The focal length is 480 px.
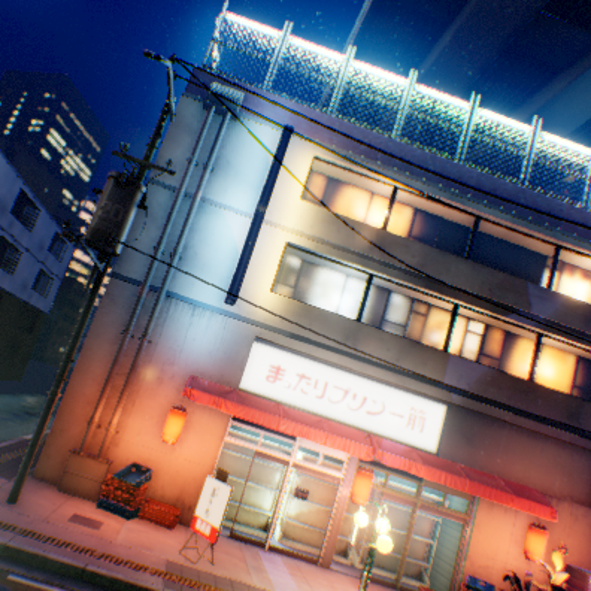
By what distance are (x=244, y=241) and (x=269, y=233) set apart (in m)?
0.80

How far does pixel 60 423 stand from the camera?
11.9 m

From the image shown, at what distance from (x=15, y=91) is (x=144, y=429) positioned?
8444 cm

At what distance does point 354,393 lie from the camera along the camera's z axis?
46.2ft

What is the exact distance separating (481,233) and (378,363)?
246 inches

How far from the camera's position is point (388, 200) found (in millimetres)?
15585

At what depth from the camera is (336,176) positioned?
16091mm

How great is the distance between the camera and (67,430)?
1188cm

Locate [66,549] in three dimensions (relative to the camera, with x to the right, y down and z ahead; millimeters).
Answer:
(-4088, 4538, 7897)

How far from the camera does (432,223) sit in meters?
16.7

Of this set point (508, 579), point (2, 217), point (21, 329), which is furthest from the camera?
point (21, 329)

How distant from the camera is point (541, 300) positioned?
15.8m

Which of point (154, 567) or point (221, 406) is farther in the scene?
point (221, 406)

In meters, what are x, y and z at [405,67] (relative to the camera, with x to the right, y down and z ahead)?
(6.48, -13.84, 30.84)

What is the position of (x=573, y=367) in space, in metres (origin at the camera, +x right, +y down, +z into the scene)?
(9.00, 2.43, 16.76)

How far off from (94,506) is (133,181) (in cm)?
774

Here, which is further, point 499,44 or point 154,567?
point 499,44

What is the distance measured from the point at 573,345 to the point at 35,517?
15.7 meters

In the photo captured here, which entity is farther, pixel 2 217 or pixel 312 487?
pixel 2 217

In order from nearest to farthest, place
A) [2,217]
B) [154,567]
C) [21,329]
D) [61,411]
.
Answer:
[154,567], [61,411], [2,217], [21,329]

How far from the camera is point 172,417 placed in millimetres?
11887

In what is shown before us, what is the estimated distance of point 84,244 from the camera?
28.0ft

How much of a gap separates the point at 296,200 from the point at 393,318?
4.86 m
